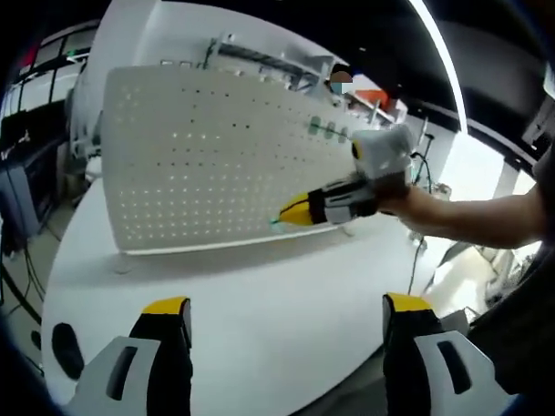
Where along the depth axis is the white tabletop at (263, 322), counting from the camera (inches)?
11.9 in
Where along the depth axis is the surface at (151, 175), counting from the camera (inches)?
11.3 in
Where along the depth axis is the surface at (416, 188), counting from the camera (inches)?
7.9 in
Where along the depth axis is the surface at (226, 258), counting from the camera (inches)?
16.8 in
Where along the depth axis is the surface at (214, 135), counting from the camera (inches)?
12.3 in
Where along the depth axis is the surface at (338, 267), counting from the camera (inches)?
19.2 in
